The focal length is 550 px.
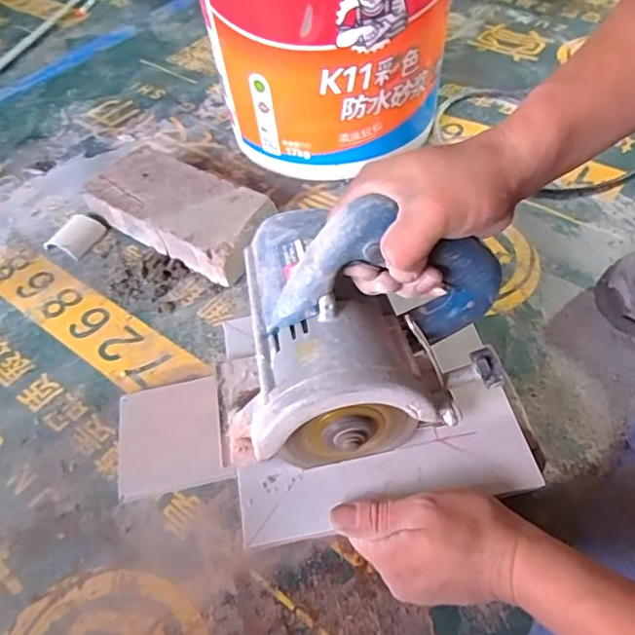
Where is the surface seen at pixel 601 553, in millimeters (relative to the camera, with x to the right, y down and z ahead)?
(205, 171, 400)

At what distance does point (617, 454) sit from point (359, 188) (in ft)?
1.01

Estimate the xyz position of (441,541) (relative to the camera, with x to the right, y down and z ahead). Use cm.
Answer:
(7.6, 13.7, 33.7)

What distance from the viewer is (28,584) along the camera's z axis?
41.5cm

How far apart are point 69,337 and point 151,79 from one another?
51.8 cm

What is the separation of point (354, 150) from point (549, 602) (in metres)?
0.51

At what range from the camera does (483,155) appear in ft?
1.02

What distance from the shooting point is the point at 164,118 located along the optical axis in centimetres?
80.5

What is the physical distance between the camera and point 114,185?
2.094ft

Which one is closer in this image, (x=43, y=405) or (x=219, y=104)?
(x=43, y=405)

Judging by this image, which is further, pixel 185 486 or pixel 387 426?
pixel 185 486

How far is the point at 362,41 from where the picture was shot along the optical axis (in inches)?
22.06

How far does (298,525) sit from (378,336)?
0.14 m

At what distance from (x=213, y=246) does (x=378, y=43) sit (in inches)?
10.56

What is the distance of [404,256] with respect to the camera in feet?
1.02

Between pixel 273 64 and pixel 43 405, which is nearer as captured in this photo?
pixel 43 405

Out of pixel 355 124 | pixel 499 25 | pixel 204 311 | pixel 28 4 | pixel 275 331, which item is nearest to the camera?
pixel 275 331

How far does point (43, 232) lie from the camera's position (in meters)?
0.67

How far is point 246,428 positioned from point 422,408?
0.374ft

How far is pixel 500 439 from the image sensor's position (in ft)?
1.31

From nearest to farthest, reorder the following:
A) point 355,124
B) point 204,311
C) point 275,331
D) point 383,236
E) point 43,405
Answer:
point 383,236, point 275,331, point 43,405, point 204,311, point 355,124

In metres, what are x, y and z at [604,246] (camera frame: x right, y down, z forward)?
(0.306, -0.075, 0.591)

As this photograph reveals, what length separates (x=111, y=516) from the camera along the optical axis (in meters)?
0.44
